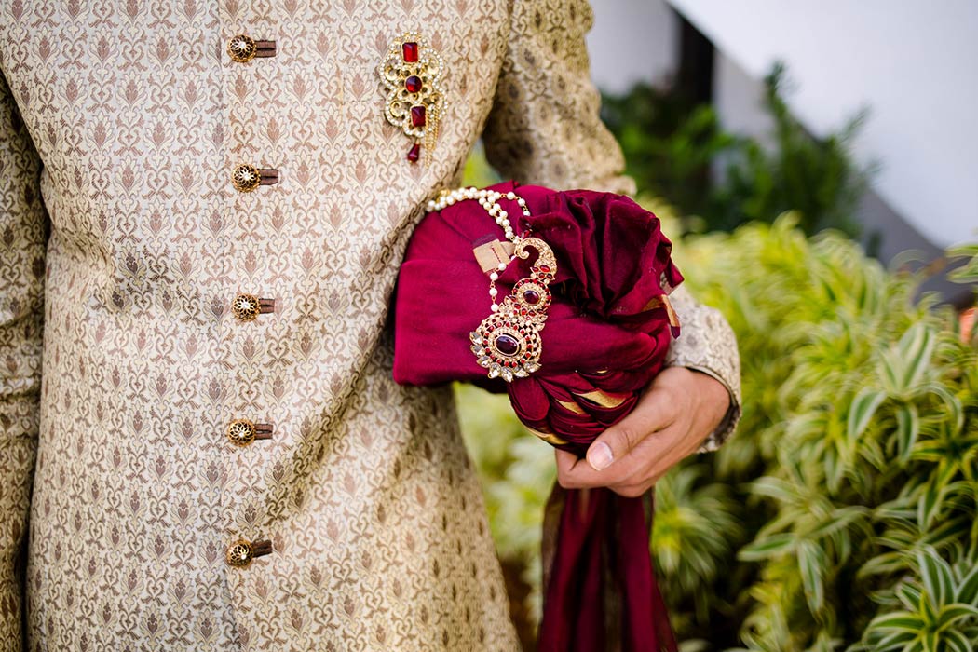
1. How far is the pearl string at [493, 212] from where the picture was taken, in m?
0.706 m.
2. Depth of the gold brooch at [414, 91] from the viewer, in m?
0.703 m or so.
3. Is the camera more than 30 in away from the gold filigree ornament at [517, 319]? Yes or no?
no
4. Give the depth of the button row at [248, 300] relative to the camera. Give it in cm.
Looks like 68.5 cm.
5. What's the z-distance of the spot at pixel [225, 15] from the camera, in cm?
67.5 cm from the camera.
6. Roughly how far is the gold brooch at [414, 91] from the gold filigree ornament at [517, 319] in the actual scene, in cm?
It's about 19.5 cm.
